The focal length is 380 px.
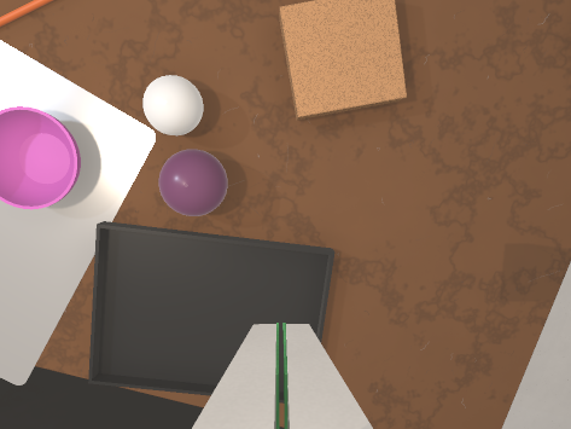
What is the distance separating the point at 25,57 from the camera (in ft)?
1.280

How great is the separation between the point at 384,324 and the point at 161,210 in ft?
0.935

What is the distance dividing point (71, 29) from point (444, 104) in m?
0.393

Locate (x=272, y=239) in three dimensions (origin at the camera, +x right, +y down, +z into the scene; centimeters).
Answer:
(-1.5, 2.8, 42.6)

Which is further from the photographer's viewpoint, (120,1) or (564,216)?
(564,216)

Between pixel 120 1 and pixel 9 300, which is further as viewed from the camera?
pixel 9 300

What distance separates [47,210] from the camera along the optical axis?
414 millimetres

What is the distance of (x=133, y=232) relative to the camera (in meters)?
0.417

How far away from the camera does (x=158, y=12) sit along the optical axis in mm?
388

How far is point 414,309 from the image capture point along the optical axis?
442mm

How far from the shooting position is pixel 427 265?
43.5 cm

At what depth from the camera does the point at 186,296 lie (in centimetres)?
42.9

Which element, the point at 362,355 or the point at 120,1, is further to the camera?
the point at 362,355

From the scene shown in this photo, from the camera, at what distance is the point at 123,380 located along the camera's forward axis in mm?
434

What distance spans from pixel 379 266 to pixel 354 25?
0.823 ft

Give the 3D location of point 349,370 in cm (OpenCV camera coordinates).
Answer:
(7.6, 18.5, 45.2)

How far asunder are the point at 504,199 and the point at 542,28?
180 millimetres
